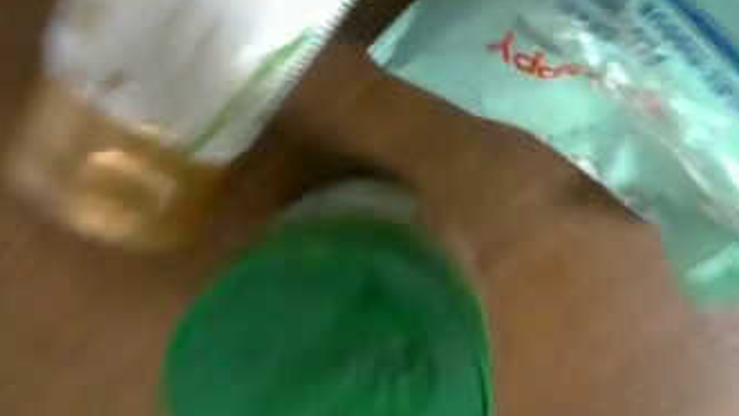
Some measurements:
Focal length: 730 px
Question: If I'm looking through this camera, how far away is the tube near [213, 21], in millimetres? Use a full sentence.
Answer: Measured from the camera, the tube near [213, 21] is 166 millimetres away.

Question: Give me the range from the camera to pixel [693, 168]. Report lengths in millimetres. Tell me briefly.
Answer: Pixel [693, 168] sits 171 millimetres from the camera.

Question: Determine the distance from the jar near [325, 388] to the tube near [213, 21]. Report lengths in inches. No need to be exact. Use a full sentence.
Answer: The Euclidean distance from the jar near [325, 388] to the tube near [213, 21] measures 3 inches.

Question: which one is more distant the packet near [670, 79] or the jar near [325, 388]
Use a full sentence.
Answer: Checking the packet near [670, 79] against the jar near [325, 388], the farther from the camera turns out to be the packet.

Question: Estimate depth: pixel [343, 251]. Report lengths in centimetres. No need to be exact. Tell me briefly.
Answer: In camera coordinates, pixel [343, 251] has a depth of 13 centimetres.

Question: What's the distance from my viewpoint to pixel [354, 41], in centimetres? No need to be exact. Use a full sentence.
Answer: From where the picture was taken, pixel [354, 41] is about 21 centimetres away.

